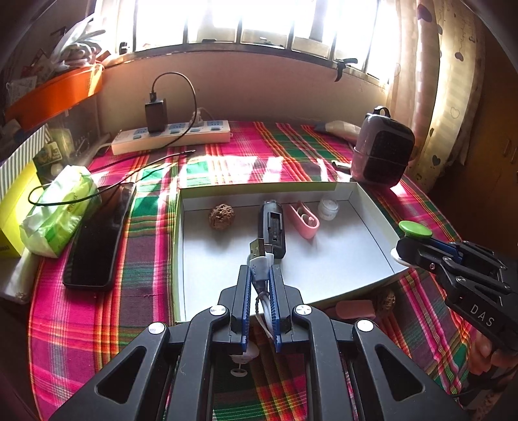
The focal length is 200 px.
**Is the green-topped knob positioned nearer to the camera than the pink clip, or farther away from it? Answer with closer or farther.**
Closer

**The green-topped knob is the destination. Which way should the pink clip be pushed: left or right?**
Right

**Is the pink clip over 10mm across?**
Yes

